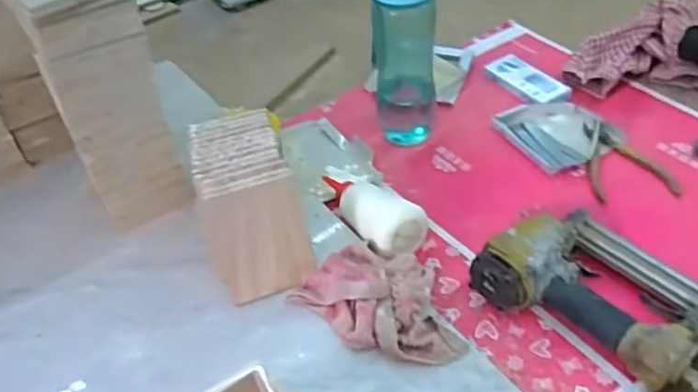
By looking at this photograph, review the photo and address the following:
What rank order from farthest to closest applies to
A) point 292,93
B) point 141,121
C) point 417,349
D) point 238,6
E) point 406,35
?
point 238,6 > point 292,93 > point 406,35 > point 141,121 > point 417,349

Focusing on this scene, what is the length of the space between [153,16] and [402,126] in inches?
22.55

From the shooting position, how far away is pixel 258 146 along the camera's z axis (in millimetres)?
626

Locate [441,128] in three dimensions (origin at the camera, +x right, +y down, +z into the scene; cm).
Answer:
(12.5, -9.1, 82.1)

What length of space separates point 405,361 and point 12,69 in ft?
1.834

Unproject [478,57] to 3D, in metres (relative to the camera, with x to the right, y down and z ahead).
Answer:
(0.200, -0.213, 0.936)

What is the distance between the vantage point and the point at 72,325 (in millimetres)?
601

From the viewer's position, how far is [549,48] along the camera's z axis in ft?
3.143

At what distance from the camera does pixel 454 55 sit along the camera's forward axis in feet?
2.991

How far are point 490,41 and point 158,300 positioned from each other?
2.156 feet

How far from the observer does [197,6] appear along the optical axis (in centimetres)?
113.6

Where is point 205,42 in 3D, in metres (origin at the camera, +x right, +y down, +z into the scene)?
(-0.247, -0.264, 1.069)

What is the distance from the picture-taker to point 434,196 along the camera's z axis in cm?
73.1

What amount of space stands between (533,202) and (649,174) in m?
0.150

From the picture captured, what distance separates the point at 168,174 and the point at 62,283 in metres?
0.156

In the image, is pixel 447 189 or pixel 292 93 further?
pixel 292 93

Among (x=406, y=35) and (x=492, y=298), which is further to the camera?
(x=406, y=35)

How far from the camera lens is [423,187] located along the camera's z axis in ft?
2.439

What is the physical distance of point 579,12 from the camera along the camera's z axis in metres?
1.313

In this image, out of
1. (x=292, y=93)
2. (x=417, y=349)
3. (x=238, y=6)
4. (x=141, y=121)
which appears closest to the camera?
(x=417, y=349)

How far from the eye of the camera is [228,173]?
602 millimetres

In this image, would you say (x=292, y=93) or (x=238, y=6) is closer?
(x=292, y=93)

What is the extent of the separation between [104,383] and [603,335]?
0.450 m
